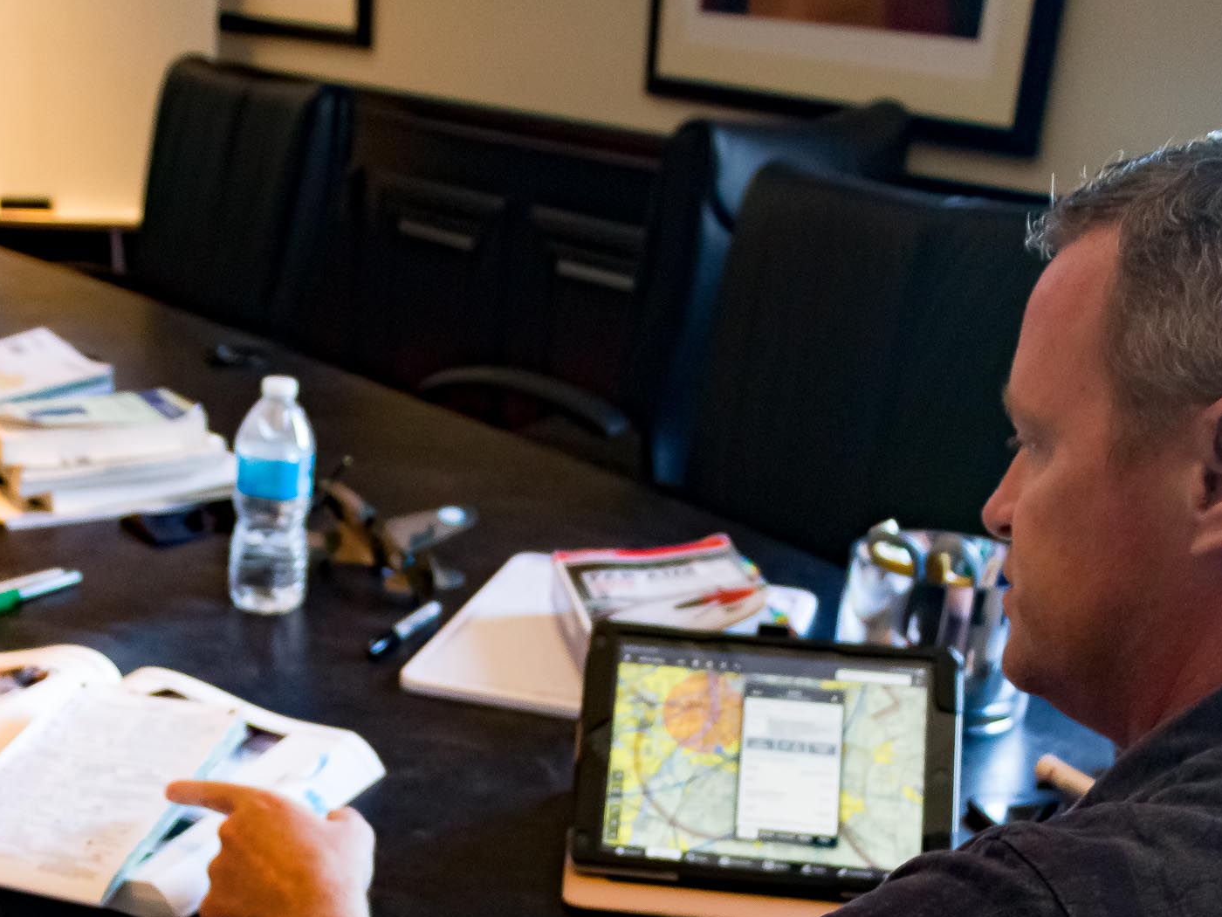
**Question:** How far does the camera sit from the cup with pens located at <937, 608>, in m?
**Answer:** 1.732

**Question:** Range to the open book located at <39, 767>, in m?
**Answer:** 1.562

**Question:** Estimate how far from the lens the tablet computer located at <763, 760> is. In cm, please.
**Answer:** 152.8

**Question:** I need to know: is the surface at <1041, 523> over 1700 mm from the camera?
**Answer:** No

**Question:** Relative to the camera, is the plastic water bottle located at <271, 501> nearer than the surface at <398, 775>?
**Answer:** No

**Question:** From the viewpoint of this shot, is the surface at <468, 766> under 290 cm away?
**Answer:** Yes

